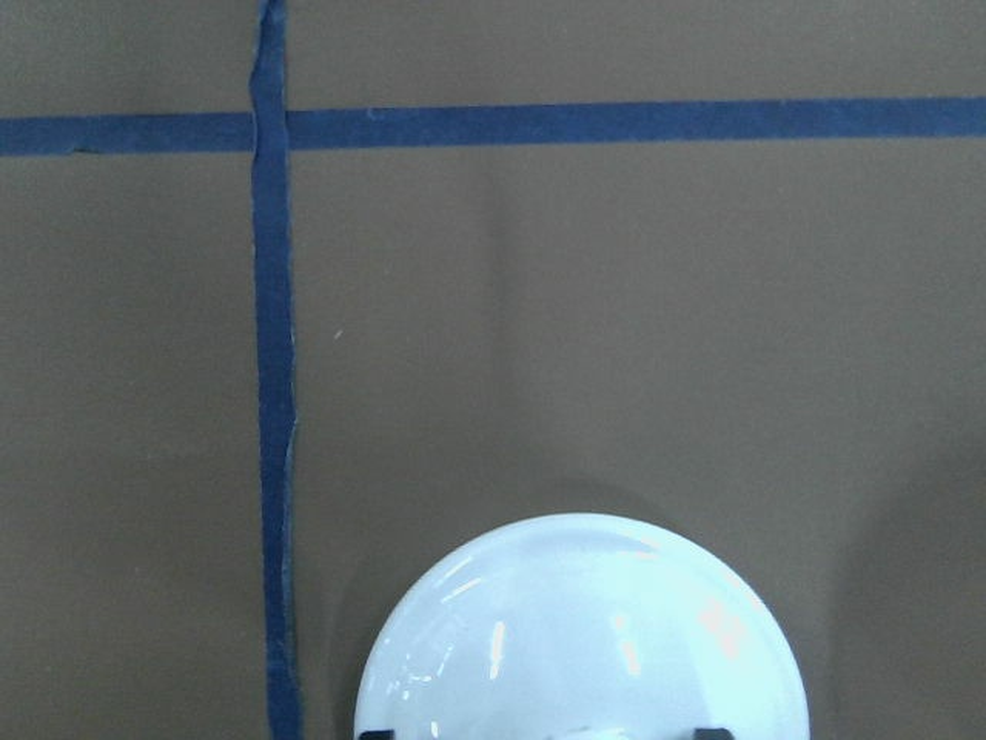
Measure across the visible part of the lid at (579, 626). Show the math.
Real size ≈ 9.8 cm
Edges: (384, 626), (778, 626)
Apparent size = 778 - 384 = 394 px
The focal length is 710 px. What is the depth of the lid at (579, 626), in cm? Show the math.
Depth = focal length × real size / apparent size = 710 × 9.8 / 394 = 17.7 cm
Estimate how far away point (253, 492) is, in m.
0.18
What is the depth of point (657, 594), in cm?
17.5
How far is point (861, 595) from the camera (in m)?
0.18
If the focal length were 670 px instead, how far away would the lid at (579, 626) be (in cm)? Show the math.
Depth = focal length × real size / apparent size = 670 × 9.8 / 394 = 16.7 cm
